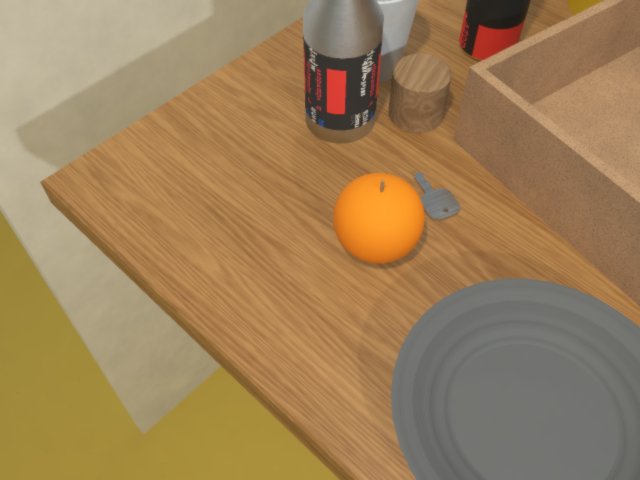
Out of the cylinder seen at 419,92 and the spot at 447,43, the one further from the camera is the spot at 447,43.
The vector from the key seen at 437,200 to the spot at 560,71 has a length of 16.7 cm.
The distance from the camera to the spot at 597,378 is 41.2 cm.
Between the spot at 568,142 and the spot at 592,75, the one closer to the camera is the spot at 568,142.
